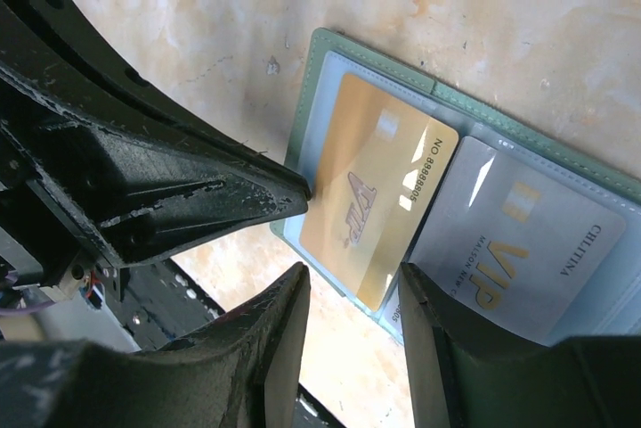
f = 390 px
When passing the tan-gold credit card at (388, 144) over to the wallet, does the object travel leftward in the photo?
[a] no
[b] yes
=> [a] no
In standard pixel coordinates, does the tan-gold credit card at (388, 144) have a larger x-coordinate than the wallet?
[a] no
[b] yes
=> [a] no
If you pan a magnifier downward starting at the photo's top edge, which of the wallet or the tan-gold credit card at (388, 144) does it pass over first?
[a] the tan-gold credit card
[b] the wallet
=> [a] the tan-gold credit card
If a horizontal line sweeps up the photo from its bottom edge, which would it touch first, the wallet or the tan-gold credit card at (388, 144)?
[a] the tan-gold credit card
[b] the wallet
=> [b] the wallet
